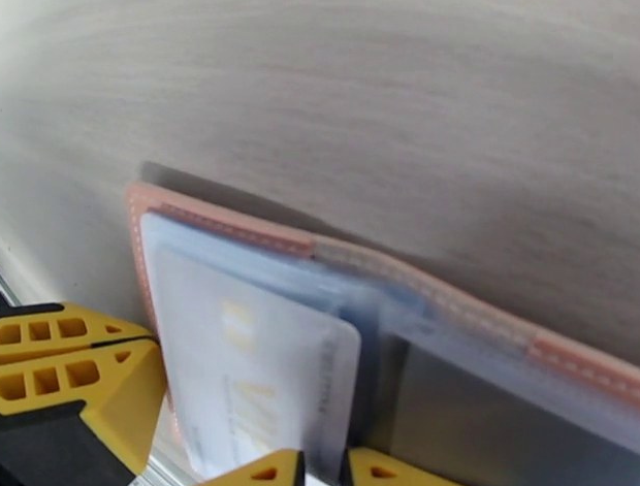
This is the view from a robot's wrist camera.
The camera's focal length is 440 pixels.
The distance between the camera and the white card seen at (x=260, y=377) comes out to 95 mm.
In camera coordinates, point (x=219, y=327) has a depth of 98 mm.
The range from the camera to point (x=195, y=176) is 98 mm.
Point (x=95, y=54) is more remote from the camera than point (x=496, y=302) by 42 mm.
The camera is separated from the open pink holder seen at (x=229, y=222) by 92 mm.
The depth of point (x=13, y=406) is 85 mm.
